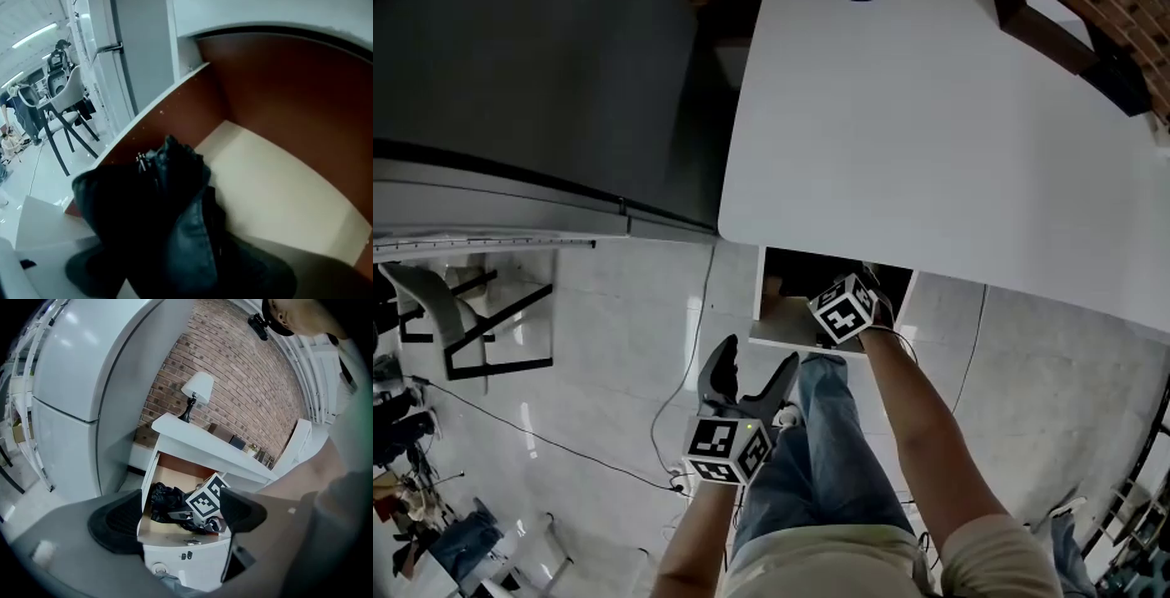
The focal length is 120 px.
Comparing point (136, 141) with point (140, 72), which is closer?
point (136, 141)

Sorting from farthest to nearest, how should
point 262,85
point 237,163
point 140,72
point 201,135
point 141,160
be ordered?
1. point 140,72
2. point 201,135
3. point 237,163
4. point 262,85
5. point 141,160

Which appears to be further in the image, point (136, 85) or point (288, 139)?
point (136, 85)

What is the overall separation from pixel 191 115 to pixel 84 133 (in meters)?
1.42

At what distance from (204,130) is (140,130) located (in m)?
0.10

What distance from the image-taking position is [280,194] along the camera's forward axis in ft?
0.39

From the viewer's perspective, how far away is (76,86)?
0.67 m

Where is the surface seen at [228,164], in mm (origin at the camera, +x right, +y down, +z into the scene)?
(57, 20, 164)

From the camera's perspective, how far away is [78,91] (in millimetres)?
698

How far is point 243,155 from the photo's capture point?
16.5 centimetres

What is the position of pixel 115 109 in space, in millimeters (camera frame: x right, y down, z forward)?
(-181, -109, 294)

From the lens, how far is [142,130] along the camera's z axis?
136 millimetres

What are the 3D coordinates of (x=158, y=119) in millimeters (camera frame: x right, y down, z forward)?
(-32, -36, 143)

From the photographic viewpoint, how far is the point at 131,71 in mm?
275

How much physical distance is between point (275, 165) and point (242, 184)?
0.05 meters

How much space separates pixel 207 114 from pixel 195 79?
0.05m

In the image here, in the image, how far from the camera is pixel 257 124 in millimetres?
164

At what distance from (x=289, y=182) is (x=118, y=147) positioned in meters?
0.20

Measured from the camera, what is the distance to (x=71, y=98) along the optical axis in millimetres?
645

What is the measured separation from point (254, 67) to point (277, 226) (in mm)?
164

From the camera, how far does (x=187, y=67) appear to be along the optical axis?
144 mm

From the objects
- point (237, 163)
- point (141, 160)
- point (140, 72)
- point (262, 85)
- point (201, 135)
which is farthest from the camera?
point (140, 72)
